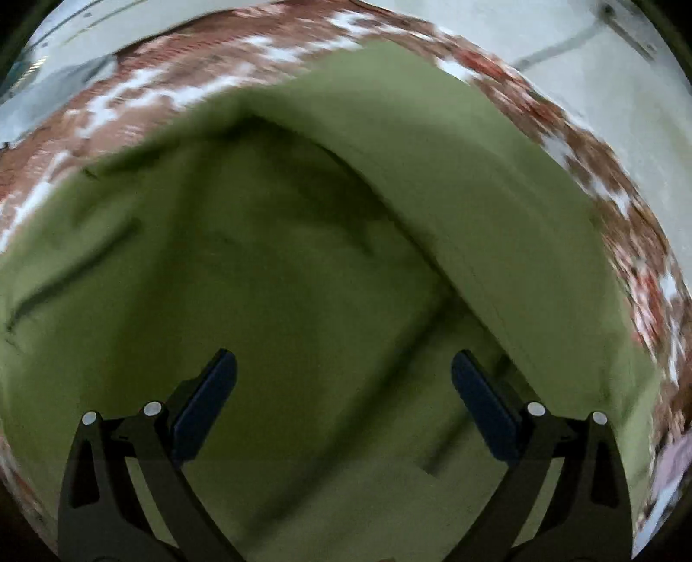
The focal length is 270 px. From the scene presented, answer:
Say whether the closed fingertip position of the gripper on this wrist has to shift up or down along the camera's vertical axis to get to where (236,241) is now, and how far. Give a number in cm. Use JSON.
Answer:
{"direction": "up", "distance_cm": 6.2}

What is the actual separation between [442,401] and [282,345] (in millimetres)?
108

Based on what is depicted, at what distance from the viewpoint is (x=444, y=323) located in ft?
0.581

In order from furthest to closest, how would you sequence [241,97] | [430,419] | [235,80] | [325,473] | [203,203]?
[235,80]
[241,97]
[203,203]
[430,419]
[325,473]

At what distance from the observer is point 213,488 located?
0.100m

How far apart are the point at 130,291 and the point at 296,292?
11.9 centimetres

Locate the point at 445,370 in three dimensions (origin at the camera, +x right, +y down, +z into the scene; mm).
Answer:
(67, 61, 162)

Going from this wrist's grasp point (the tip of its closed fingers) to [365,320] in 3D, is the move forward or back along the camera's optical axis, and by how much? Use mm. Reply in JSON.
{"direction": "forward", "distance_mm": 37}

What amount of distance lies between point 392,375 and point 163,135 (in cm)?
28.8

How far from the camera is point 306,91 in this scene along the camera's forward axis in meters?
0.237

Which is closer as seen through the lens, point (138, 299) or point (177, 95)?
point (138, 299)

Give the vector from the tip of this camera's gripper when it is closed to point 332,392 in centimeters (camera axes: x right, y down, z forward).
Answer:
(-0.9, 2.8, 1.4)

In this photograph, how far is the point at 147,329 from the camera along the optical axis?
0.132 metres

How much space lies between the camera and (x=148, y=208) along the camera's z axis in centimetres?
16.2

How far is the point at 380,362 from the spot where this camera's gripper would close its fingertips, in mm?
38

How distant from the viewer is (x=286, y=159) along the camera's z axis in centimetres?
20.3

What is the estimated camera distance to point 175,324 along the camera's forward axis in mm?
137

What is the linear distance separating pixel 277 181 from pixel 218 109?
4.90 inches

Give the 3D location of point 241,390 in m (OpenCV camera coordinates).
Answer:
(-0.058, 0.062, 0.132)

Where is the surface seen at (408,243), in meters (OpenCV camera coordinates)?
(0.047, -0.027, 0.196)

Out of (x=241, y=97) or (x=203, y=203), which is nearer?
(x=203, y=203)

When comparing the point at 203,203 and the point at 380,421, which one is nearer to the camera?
the point at 380,421

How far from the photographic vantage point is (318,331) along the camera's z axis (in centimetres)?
15.6

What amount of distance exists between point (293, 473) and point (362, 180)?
21.3 centimetres

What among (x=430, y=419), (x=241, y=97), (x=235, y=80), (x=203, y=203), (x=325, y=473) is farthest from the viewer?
(x=235, y=80)

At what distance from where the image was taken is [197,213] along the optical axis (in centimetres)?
16.9

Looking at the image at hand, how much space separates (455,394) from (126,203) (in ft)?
0.962
